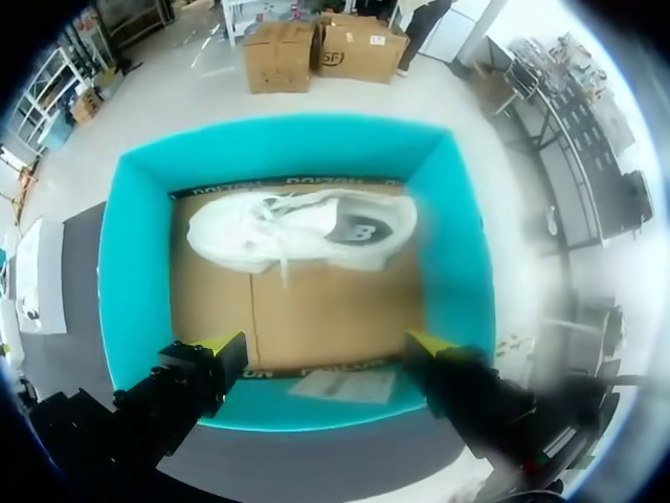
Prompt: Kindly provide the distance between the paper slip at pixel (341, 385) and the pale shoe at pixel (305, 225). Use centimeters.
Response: 17.9 cm

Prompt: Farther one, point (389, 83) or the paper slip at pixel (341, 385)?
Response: point (389, 83)

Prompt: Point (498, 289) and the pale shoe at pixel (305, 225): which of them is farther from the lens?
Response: point (498, 289)

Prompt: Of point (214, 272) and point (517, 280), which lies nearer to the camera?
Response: point (214, 272)

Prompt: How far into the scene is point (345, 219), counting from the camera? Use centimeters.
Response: 28.6 cm

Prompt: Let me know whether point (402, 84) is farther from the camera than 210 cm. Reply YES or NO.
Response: NO

